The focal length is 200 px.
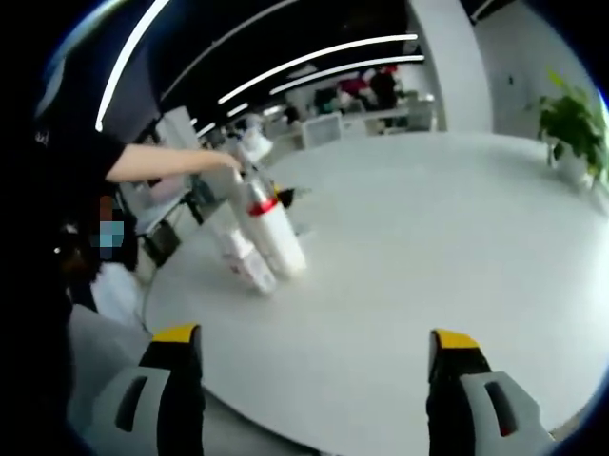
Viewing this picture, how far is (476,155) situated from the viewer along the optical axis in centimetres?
47.5

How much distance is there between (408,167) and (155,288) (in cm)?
80.5

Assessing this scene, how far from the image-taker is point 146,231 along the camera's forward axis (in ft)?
1.65

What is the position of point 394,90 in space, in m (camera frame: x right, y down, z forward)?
(1.572, -2.999, 3.060)

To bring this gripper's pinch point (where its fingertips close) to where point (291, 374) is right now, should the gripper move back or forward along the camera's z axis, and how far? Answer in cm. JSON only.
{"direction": "forward", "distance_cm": 5.6}

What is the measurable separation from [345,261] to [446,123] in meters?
2.72

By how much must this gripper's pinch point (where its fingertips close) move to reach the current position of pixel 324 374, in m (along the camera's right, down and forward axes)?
(-0.003, 0.087, 0.048)

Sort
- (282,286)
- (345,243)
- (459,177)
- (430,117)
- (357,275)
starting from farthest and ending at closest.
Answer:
(430,117)
(459,177)
(345,243)
(282,286)
(357,275)

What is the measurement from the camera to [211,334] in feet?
0.84

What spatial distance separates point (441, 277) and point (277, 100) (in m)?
5.34

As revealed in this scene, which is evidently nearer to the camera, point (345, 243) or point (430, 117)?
point (345, 243)

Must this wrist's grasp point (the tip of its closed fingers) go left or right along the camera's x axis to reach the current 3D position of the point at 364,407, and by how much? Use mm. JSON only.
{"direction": "right", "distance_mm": 34}

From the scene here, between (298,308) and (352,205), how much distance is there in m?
0.26

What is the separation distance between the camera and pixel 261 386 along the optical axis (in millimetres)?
178

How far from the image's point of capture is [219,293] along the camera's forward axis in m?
0.33

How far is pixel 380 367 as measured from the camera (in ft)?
0.54

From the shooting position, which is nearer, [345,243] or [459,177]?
[345,243]

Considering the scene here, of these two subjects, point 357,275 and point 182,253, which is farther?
point 182,253

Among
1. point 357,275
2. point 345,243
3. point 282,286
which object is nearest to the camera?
point 357,275

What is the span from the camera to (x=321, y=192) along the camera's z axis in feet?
1.76

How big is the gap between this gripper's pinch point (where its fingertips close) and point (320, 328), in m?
0.11

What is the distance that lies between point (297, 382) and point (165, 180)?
0.89m

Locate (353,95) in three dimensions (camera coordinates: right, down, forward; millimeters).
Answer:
(805, -3137, 3566)

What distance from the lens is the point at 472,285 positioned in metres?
0.19

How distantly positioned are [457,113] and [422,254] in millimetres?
2709

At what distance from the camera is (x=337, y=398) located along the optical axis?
0.15 metres

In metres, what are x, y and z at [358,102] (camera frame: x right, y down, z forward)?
(0.902, -2.968, 3.600)
